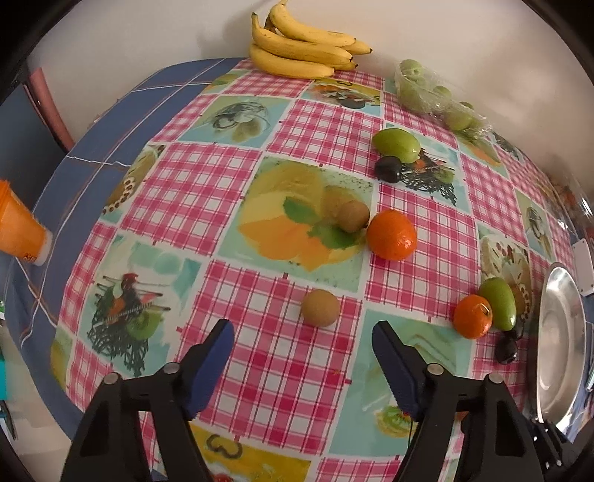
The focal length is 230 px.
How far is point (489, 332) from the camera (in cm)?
16.0
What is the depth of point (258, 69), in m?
0.318
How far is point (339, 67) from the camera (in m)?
0.297
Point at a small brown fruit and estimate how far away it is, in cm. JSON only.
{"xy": [320, 307], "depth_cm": 14.5}
